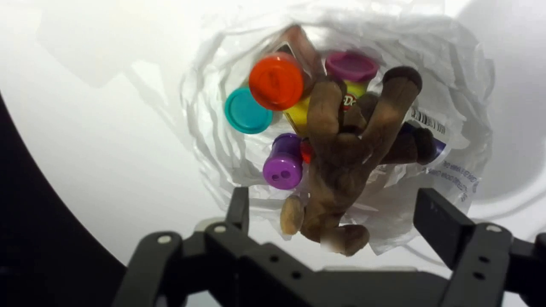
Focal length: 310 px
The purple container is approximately 4.1 centimetres in width.
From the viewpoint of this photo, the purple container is 34.9 centimetres away.
